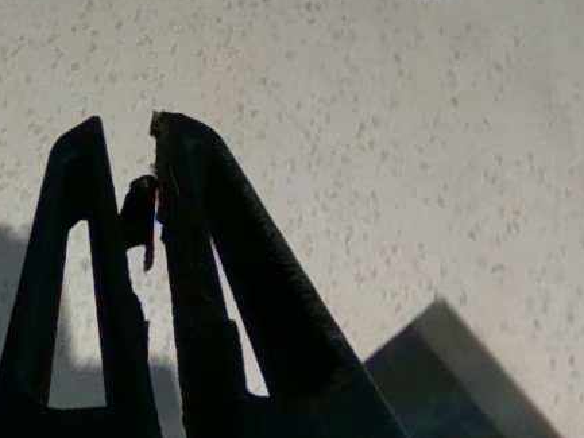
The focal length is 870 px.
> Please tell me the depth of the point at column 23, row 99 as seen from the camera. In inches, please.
That's 12 inches.
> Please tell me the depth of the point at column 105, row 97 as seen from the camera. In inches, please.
That's 12 inches.
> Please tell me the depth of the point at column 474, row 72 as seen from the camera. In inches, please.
That's 15 inches.
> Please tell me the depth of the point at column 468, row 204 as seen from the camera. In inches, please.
That's 14 inches.
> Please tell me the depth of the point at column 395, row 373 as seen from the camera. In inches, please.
That's 13 inches.
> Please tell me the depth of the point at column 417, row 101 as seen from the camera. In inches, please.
That's 14 inches.
